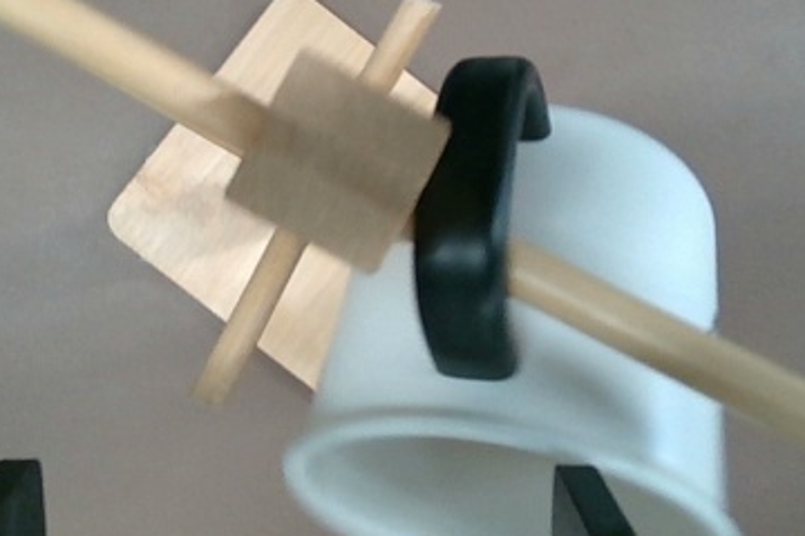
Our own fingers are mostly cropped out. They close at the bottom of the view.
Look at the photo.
Measure how far the white cup is from the gripper's fingertips. Tell me briefly. I estimate 5.9 centimeters.
